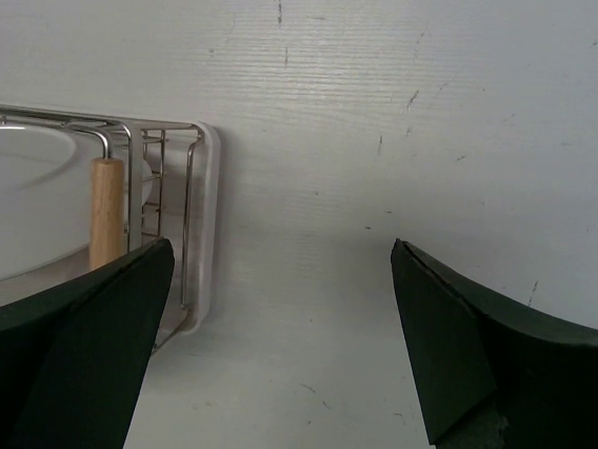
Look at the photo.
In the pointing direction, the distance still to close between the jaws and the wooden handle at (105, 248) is 2 centimetres.
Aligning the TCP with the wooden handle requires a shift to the left.
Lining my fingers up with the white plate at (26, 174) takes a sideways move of 16 centimetres to the left.
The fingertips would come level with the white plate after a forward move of 8 centimetres.
